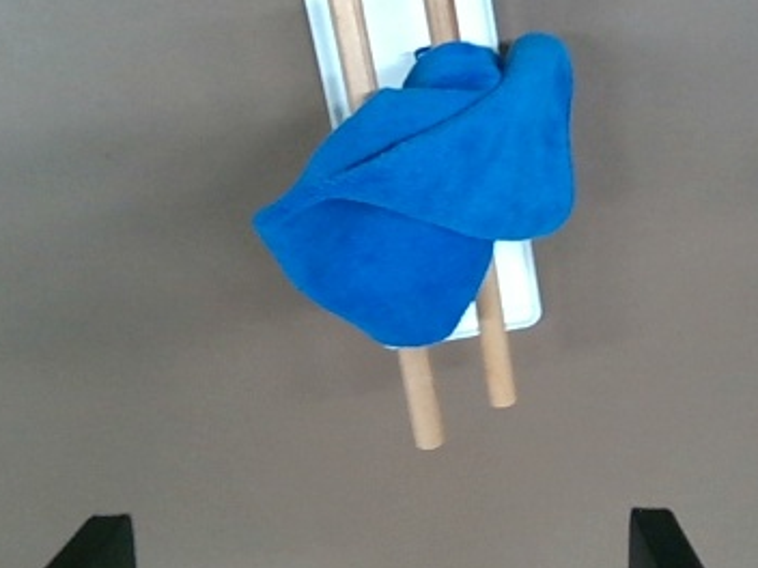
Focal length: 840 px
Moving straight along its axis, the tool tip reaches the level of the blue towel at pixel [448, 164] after 18.3 centimetres.
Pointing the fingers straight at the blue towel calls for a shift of 1.4 centimetres right and 6.6 centimetres up.
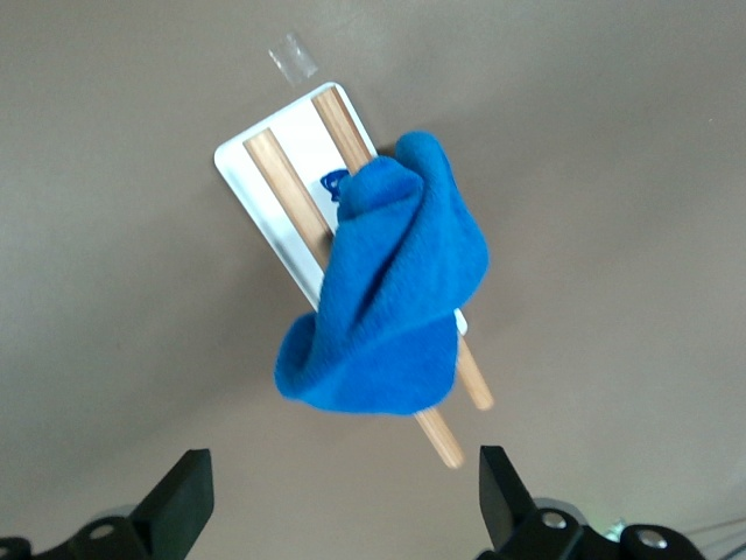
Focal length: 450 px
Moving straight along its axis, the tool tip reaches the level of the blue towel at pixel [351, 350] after 1.3 centimetres.
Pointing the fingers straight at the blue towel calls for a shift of 0.1 centimetres right and 3.6 centimetres up.
